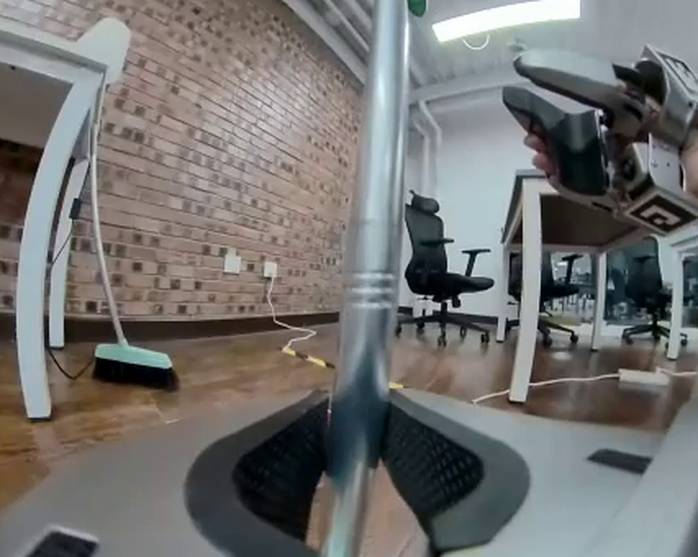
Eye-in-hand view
Which has the lower depth value, the point at (500, 279) or the broom at (133, 366)? Return JSON.
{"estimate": "broom at (133, 366)"}
Given the point at (233, 261) and the point at (436, 99), return the one closer to the camera. Return JSON.
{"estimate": "point at (233, 261)"}
Depth-wise, which is further back, the point at (156, 104) or the point at (358, 99)? Return JSON.
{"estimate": "point at (358, 99)"}
